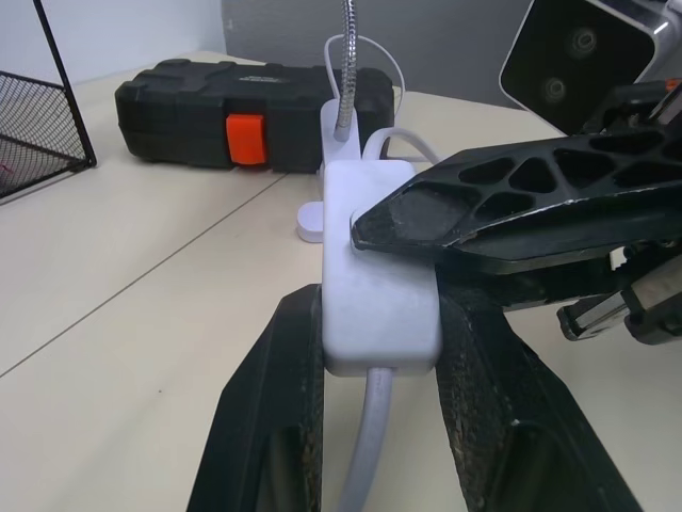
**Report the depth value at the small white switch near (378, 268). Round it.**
8 cm

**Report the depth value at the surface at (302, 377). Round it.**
7 cm

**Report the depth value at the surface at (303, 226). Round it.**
29 cm

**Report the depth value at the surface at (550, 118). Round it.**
15 cm

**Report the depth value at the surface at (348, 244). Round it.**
9 cm

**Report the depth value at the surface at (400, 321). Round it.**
8 cm

